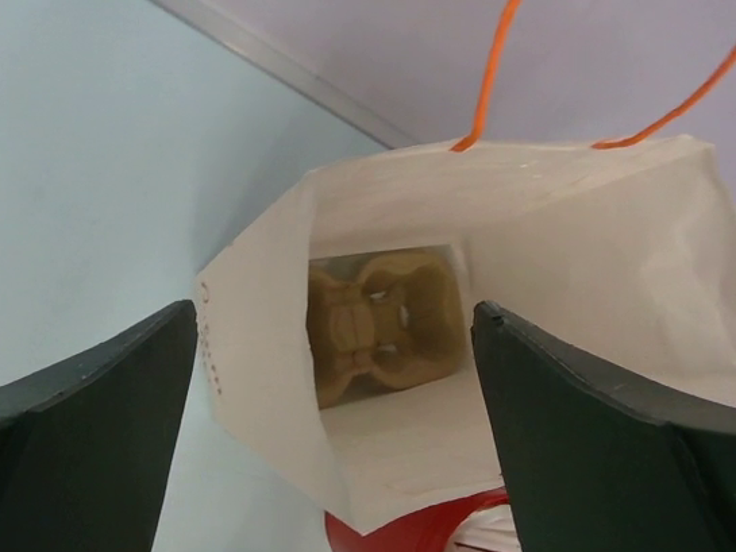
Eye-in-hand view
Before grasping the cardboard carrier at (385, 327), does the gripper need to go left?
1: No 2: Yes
1

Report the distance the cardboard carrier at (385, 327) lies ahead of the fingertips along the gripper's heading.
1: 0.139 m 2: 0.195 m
1

